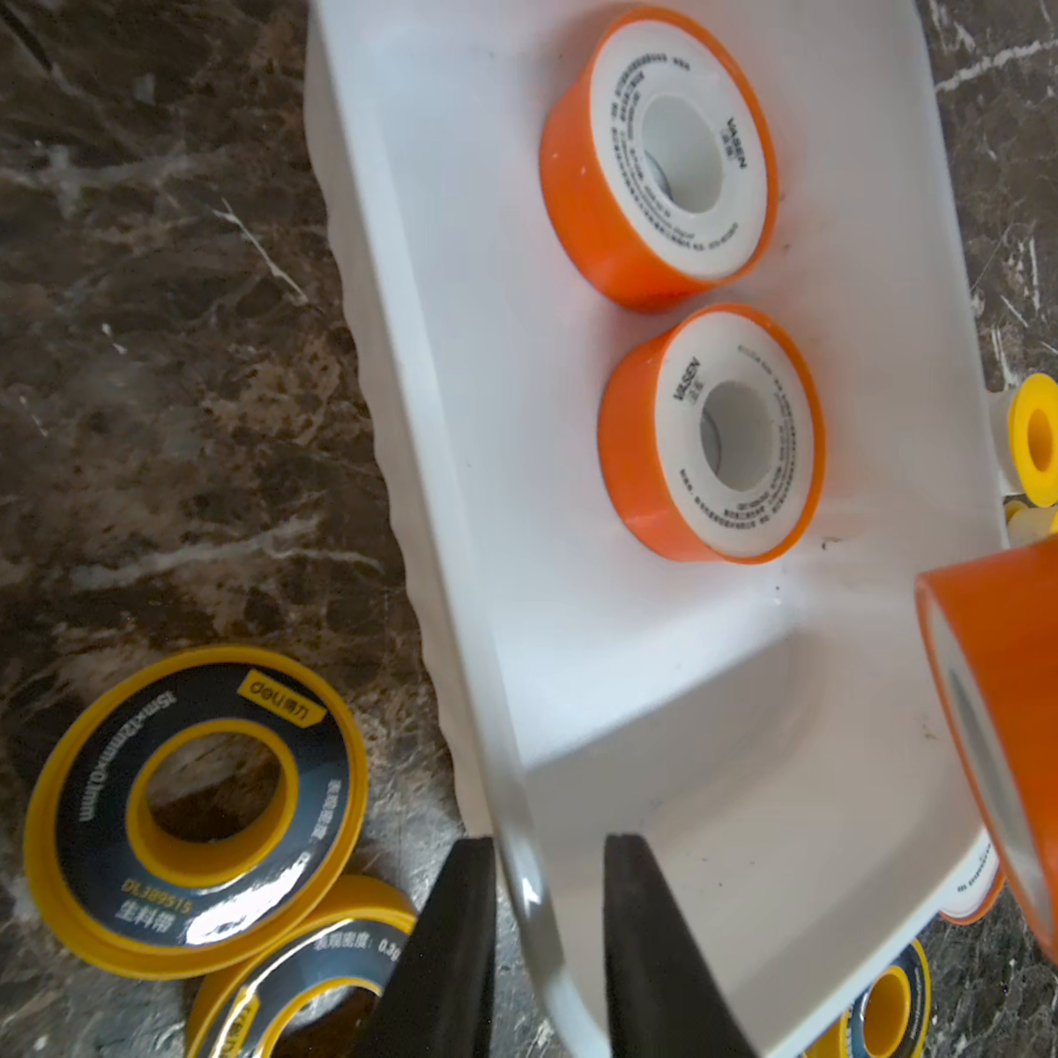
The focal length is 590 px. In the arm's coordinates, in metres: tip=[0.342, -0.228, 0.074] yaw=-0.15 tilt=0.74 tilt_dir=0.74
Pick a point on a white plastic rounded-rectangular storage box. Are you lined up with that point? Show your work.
White plastic rounded-rectangular storage box: pixel (709, 707)
Where the gripper would land if it went straight down: (547, 863)
Offset right in the image ≈ 0.093 m
Offset up in the image ≈ 0.004 m
Image right, in the arm's axes = (cos(yaw), sin(yaw)) = (cos(-0.15), sin(-0.15)) = (0.989, -0.149)
Image up, in the arm's axes = (-sin(yaw), cos(yaw)) = (0.149, 0.989)
Move = offset right × image right + offset up × image up = 0.093 × (0.989, -0.149) + 0.004 × (0.149, 0.989) = (0.093, -0.010) m
New position = tip + move = (0.342, -0.228) + (0.093, -0.010) = (0.435, -0.238) m
Distance to move = √(0.093² + (-0.010)²) = 0.094 m
Lined up (within 0.02 m)? 0.094 ≥ 0.02, so no
